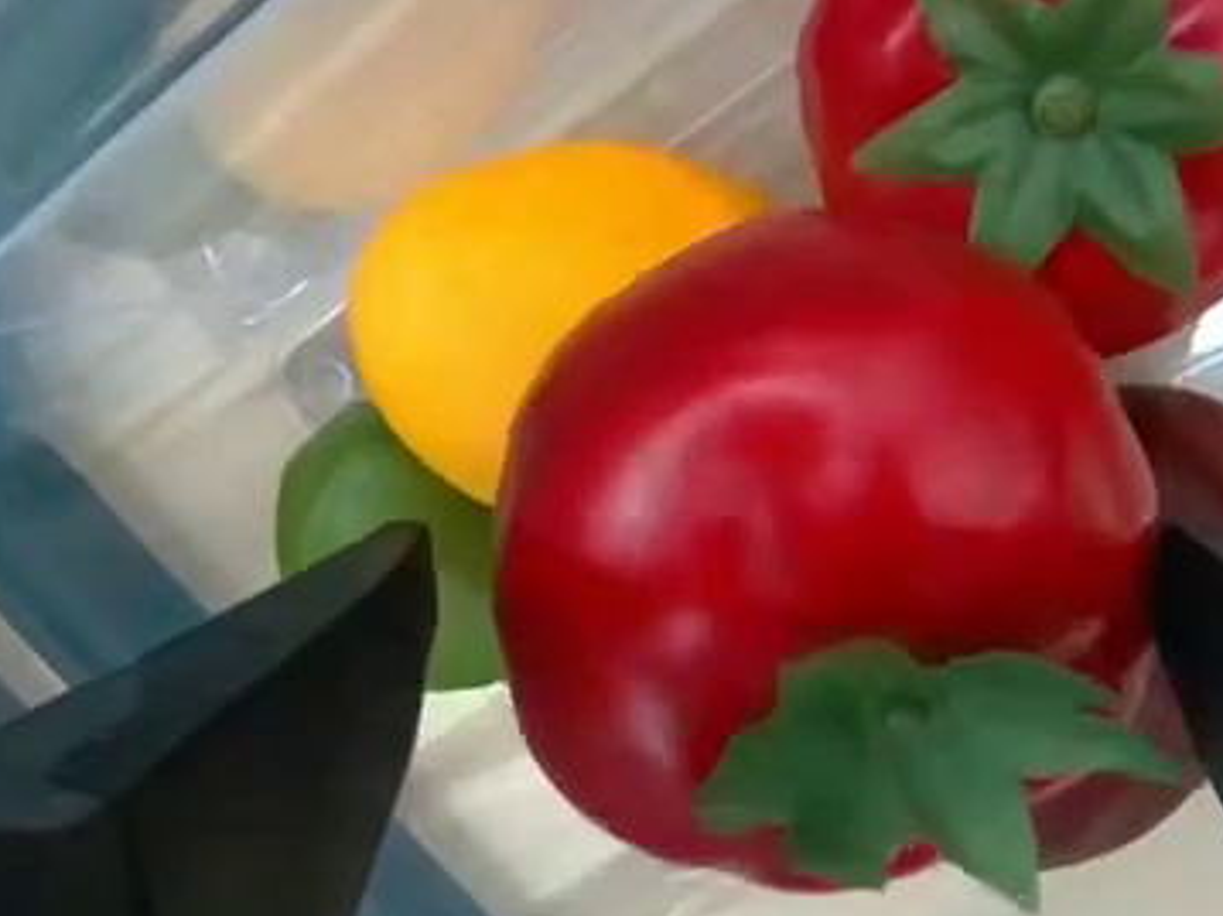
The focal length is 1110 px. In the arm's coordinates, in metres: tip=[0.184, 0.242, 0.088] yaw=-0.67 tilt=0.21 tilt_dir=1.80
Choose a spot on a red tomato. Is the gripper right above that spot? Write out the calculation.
Red tomato: at (831, 555)
Where the gripper would land: (802, 568)
Offset right in the picture ≈ 0.004 m
Offset up in the picture ≈ 0.008 m
Picture right, in the arm's axes = (cos(yaw), sin(yaw)) = (cos(-0.67), sin(-0.67)) = (0.784, -0.621)
Picture up, in the arm's axes = (-sin(yaw), cos(yaw)) = (0.621, 0.784)
Move = offset right × picture right + offset up × picture up = 0.004 × (0.784, -0.621) + 0.008 × (0.621, 0.784) = (0.008, 0.004) m
Goal = tip + move = (0.184, 0.242) + (0.008, 0.004) = (0.192, 0.246) m
Length of the move = √(0.008² + 0.004²) = 0.009 m
Lined up (within 0.02 m)? 0.009 < 0.02, so yes
